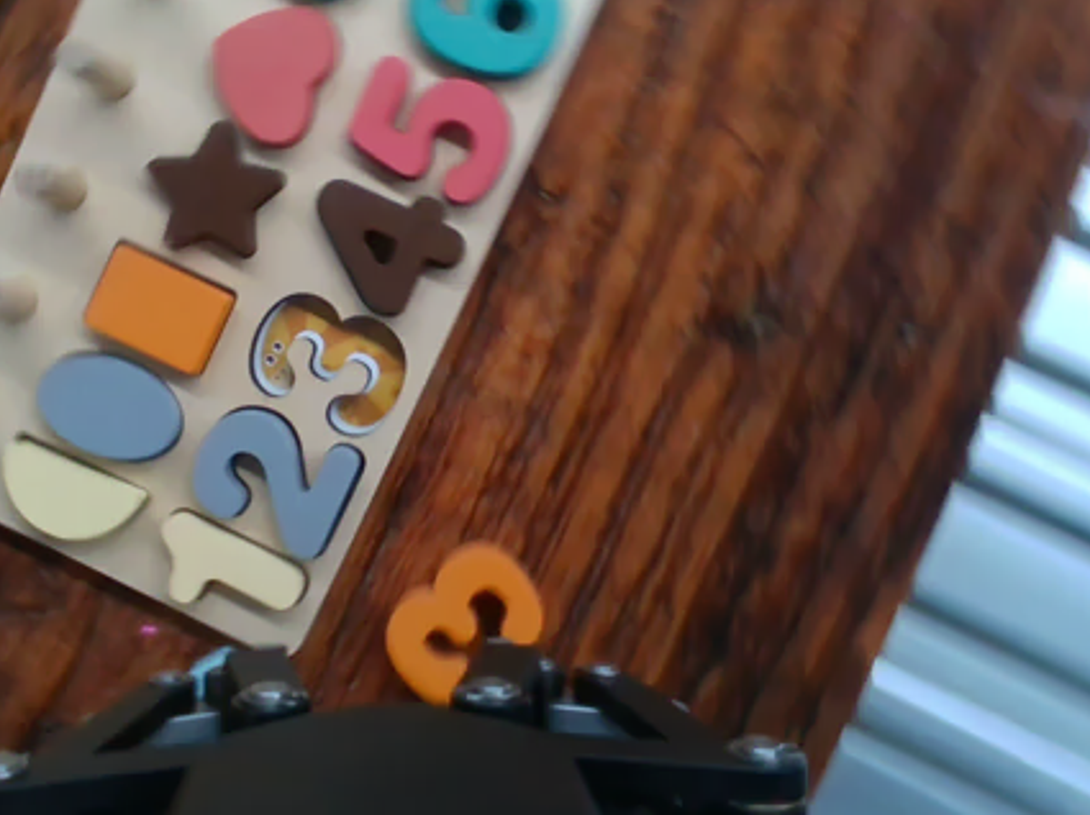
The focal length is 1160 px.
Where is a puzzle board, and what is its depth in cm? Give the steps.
Location: (147, 29)
Opposite edges: (47, 91), (471, 281)
Size in the image = √((471 − 47)² + (281 − 91)²) = 465 px
True size ≈ 14.2 cm
Distance = focal length × true size ÷ size in the image = 1160 × 14.2 ÷ 465 = 35.4 cm
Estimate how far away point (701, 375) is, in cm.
35.4
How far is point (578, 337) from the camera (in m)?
0.357
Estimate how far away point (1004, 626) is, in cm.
35.0
